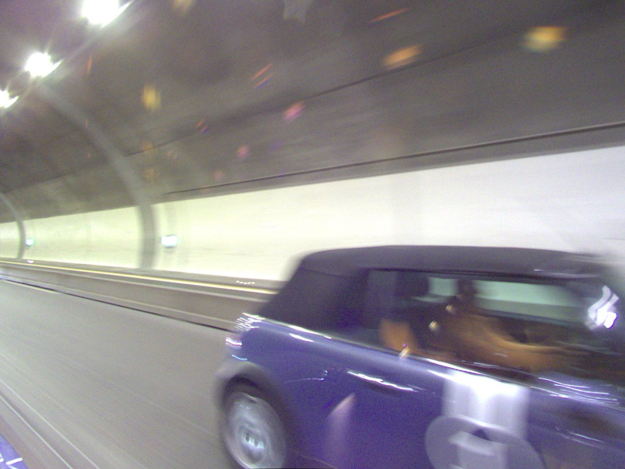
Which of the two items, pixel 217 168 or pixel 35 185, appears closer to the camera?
pixel 217 168

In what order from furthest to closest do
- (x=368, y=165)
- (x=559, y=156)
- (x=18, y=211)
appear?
(x=18, y=211), (x=368, y=165), (x=559, y=156)

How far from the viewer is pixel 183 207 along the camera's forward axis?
1607cm

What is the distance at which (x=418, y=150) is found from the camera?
9545 mm

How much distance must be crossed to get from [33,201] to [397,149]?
88.3 feet

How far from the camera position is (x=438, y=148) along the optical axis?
9.23m

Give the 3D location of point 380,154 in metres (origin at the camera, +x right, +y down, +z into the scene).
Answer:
(1.73, -1.98, 10.05)

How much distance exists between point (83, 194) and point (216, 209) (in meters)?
11.2

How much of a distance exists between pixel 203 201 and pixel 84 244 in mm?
12336

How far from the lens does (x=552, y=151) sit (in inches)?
315

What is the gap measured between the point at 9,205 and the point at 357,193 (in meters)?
31.5

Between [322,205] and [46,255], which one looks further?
[46,255]

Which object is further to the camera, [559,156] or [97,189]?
[97,189]

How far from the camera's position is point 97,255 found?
21.5m

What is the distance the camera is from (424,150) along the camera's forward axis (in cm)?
949

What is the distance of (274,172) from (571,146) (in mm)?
7715

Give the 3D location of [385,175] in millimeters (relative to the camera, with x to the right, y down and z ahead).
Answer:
(1882, -1488, 10247)

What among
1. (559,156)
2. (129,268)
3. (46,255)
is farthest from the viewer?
(46,255)

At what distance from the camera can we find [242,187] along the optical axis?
13553mm

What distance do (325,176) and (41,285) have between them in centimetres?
933

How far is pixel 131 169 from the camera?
16.9 metres

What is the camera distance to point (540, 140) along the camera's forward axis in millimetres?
8068

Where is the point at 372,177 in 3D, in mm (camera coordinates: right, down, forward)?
(1575, -1468, 10474)
